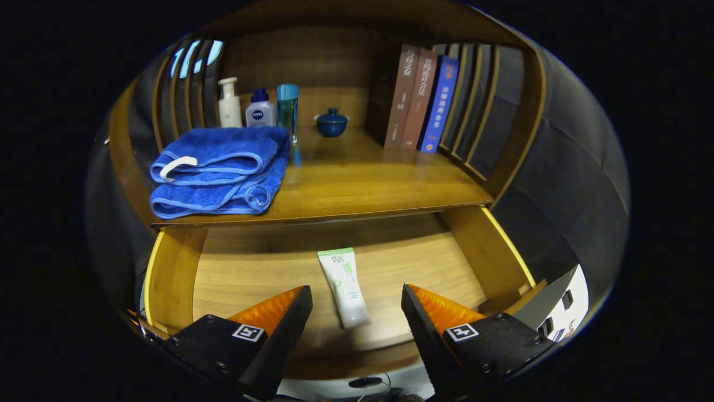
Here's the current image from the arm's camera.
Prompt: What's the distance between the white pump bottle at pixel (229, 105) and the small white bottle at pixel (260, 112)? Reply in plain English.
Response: Just about 2.9 inches.

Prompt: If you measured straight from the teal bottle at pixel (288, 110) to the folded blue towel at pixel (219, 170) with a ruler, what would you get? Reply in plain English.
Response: The distance is about 7.7 inches.

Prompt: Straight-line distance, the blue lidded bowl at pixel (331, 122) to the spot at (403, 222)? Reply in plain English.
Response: Just about 10.5 inches.

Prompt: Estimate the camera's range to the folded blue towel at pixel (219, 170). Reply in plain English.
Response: Maybe 6.6 inches.

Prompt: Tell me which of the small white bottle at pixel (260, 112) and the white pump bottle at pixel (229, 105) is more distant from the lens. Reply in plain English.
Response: The farther one is the small white bottle.

